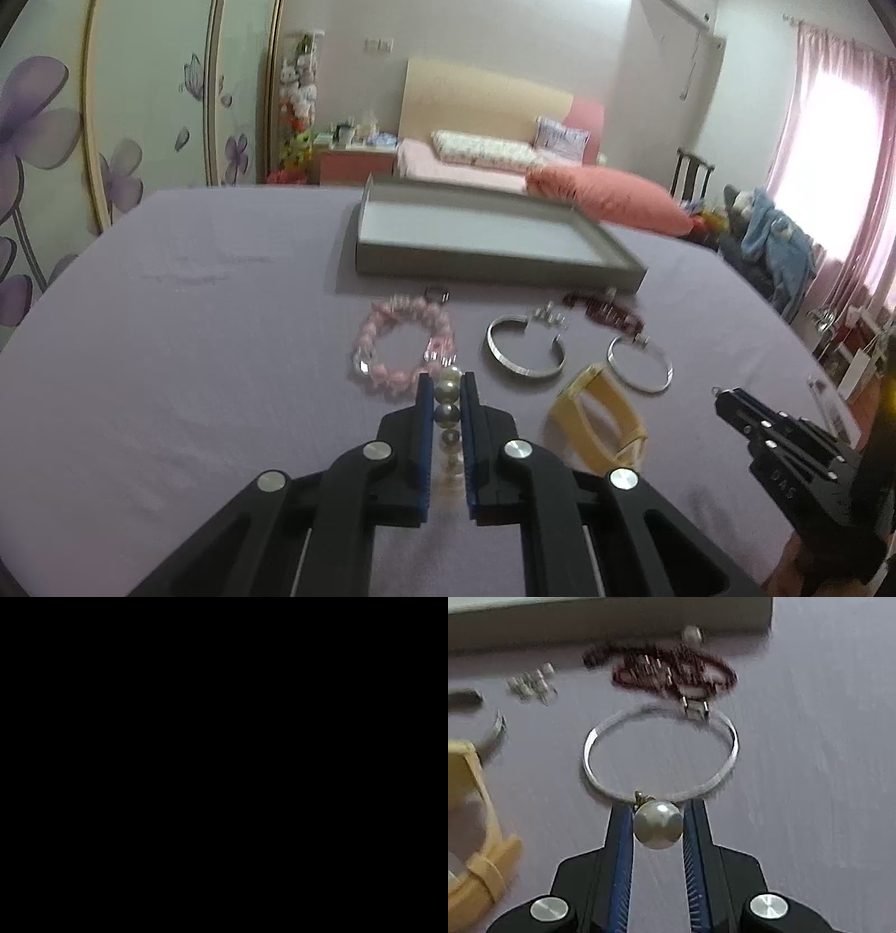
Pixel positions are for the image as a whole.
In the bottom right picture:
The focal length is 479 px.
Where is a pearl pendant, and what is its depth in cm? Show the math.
Position in the image: (656, 823)
Edge pixels: (657, 800), (657, 848)
Span in the image = 848 - 800 = 48 px
Physical span ≈ 1.2 cm
Distance = focal length * physical span / span in the image = 479 * 1.2 / 48 = 12.0 cm
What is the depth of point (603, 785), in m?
0.21
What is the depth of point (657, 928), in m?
0.15
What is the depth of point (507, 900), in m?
0.16
